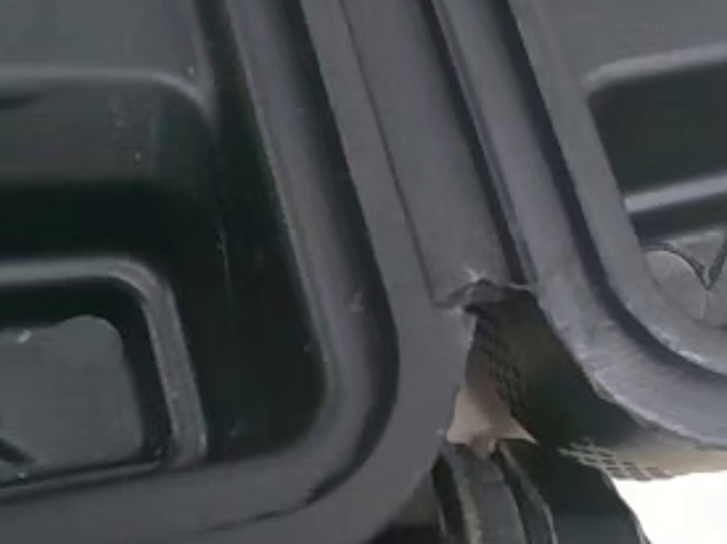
depth to the hinge @ column 471, row 310 (centimetres): 7.2
distance from camera to the surface at column 75, row 355 (centimetres): 8.1
the surface at column 397, row 323 depth (centimetres): 6.9
Distance (the surface at column 305, row 363, the hinge @ column 471, row 310) (centimetres): 1.2
